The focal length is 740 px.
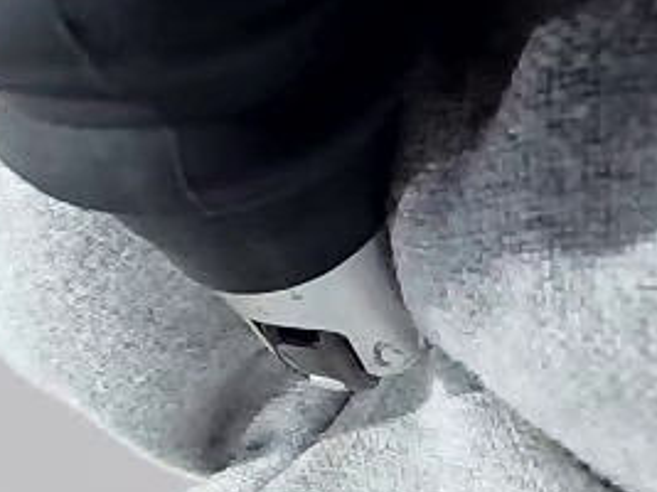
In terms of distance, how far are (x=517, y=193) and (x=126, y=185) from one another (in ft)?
0.119

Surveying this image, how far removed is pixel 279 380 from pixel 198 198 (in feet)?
0.170

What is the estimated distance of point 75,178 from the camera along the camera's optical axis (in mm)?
73

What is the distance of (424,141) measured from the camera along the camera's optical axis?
72 mm

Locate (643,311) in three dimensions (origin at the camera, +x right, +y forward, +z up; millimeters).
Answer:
(27, 61, -6)

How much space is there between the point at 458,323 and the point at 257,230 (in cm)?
2.2

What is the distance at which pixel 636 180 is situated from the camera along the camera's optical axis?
61mm

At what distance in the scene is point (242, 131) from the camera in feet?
0.221

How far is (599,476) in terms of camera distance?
0.236ft

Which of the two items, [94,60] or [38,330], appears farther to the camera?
[38,330]

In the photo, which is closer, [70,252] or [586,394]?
[586,394]

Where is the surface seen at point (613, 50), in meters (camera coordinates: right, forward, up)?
(0.025, 0.062, 0.017)

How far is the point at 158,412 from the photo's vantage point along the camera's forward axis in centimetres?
11.8

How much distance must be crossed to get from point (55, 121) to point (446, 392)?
53mm

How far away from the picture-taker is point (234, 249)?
7.8 centimetres

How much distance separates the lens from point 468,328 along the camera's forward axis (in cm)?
7.5

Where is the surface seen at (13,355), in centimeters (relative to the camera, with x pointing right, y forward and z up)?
(-4.5, 11.5, -1.6)

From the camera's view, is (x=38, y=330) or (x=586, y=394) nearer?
(x=586, y=394)

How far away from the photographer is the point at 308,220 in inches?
2.94

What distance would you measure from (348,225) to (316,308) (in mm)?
16

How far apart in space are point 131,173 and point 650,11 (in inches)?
1.91
